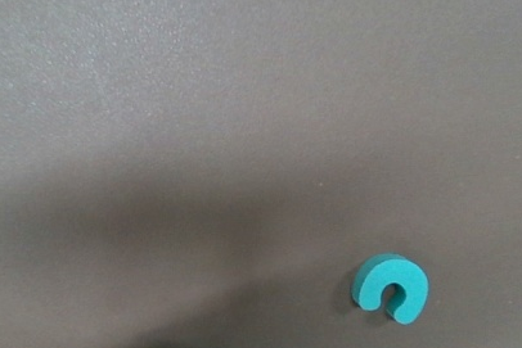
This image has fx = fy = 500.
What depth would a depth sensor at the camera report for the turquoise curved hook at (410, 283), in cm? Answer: 17.2
